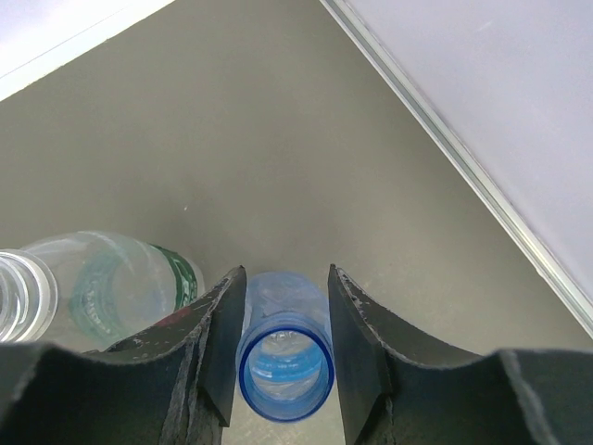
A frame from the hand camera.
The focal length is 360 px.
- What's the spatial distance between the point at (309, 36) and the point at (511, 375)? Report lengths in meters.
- 0.397 meters.
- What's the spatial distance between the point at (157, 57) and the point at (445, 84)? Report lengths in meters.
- 0.284 meters.
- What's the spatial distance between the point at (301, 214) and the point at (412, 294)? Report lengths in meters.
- 0.126 meters.
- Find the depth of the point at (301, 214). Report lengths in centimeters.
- 33.9 centimeters.
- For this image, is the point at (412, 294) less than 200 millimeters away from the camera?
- No.
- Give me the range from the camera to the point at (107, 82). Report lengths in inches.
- 13.7 inches.
